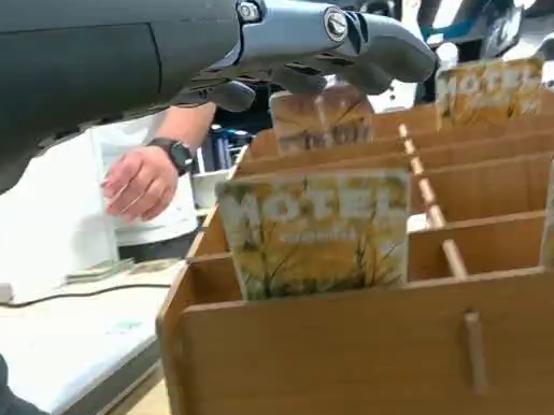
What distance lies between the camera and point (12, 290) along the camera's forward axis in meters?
0.580

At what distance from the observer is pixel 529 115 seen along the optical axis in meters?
0.241

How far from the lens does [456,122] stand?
0.828 feet

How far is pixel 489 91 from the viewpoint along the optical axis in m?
0.243
